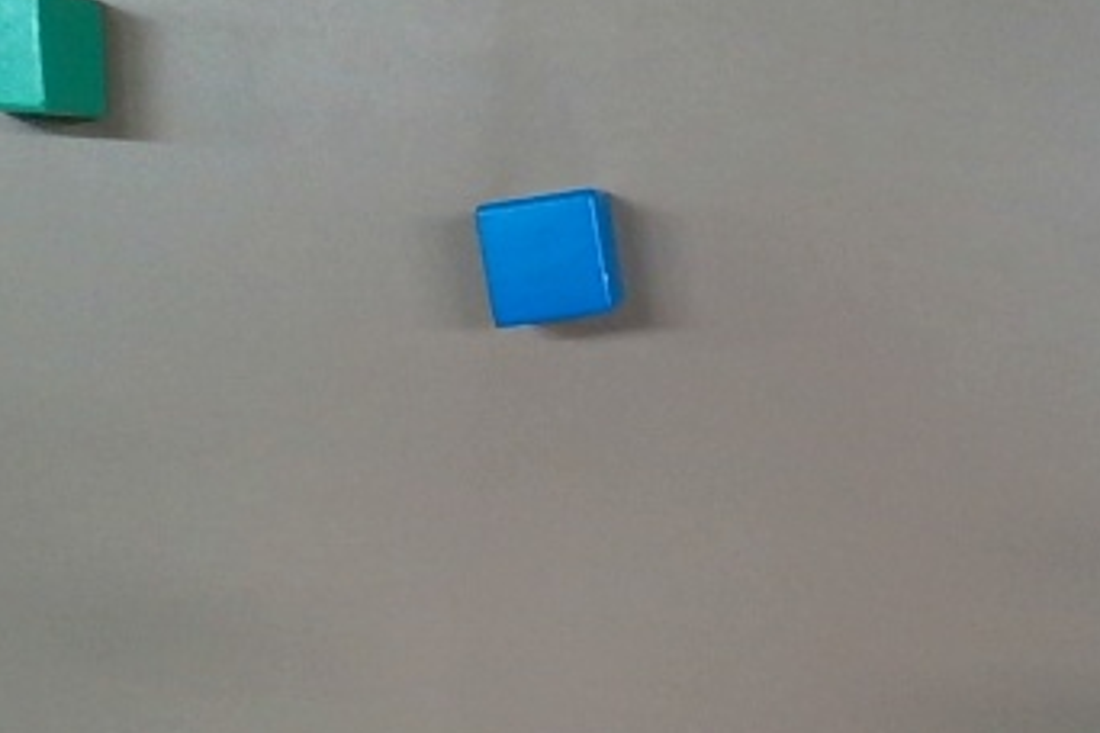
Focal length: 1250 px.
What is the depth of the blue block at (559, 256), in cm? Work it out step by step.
True size ≈ 5.5 cm
Edges: (482, 267), (616, 249)
Apparent size = √((616 − 482)² + (267 − 249)²) = 135 px
Distance from the camera = focal length × true size ÷ apparent size = 1250 × 5.5 ÷ 135 = 50.9 cm
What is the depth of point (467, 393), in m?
0.569
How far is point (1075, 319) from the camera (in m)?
0.543
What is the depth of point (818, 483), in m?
0.569
